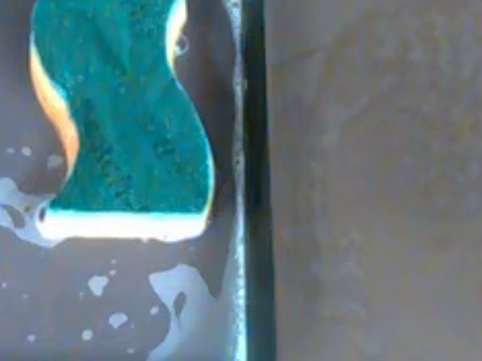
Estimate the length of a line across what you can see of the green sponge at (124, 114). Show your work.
Actual size ≈ 6.6 cm
Opposite edges: (48, 119), (194, 110)
Size in the image = √((194 − 48)² + (119 − 110)²) = 146 px
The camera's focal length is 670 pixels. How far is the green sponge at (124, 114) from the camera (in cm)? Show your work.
Depth = focal length × actual size / size in the image = 670 × 6.6 / 146 = 30.3 cm
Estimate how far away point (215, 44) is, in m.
0.340
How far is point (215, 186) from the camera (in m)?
0.310
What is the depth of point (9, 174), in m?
0.298
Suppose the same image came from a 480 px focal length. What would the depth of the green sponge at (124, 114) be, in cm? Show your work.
Depth = focal length × actual size / size in the image = 480 × 6.6 / 146 = 21.7 cm
